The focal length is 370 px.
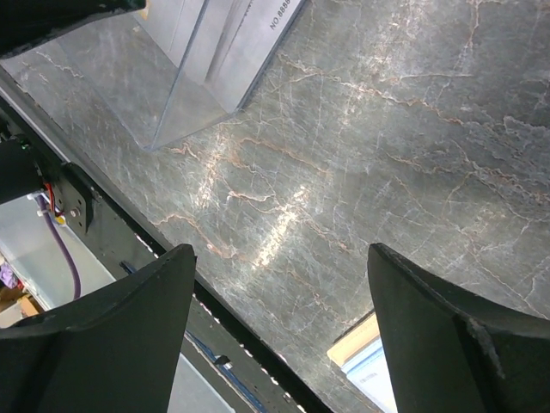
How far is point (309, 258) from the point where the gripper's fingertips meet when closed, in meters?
0.087

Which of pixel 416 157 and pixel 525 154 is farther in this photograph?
pixel 416 157

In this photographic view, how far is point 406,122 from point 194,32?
0.430 ft

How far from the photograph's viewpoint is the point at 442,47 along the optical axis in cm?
13.8

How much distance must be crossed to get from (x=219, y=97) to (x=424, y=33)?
0.122m

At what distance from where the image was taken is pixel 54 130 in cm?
39.0

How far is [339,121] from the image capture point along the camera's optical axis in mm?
179

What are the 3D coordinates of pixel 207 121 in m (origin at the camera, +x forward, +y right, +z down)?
(0.238, -0.043, -0.054)

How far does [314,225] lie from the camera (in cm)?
21.8

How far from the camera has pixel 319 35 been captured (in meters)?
0.167

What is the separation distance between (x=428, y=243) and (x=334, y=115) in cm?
7.6

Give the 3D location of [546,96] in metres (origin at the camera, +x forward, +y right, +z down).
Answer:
(0.125, 0.094, -0.038)

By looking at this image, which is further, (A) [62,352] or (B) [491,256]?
(B) [491,256]

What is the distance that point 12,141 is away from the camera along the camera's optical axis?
416 millimetres

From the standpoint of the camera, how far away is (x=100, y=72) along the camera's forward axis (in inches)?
11.43

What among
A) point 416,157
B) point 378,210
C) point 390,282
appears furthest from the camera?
point 378,210

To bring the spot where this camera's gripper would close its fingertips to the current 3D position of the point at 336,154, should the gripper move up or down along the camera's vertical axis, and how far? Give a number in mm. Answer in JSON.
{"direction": "up", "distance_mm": 44}

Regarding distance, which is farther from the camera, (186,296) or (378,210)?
(378,210)

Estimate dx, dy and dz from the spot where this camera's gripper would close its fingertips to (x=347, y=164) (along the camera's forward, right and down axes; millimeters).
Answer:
(38, 34, -39)

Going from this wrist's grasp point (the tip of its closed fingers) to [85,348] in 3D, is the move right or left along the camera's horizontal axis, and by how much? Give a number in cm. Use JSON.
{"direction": "left", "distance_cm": 3.7}

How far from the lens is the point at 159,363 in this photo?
10.7cm

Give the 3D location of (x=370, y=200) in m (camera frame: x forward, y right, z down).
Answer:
(0.187, 0.049, -0.003)

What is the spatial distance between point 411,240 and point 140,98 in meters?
0.211

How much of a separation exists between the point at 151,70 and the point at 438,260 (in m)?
0.213

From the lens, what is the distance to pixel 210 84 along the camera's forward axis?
22.2 centimetres

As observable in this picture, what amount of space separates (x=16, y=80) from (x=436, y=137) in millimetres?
433

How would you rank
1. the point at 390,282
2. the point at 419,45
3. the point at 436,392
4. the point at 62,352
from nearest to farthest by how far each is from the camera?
the point at 62,352
the point at 436,392
the point at 390,282
the point at 419,45
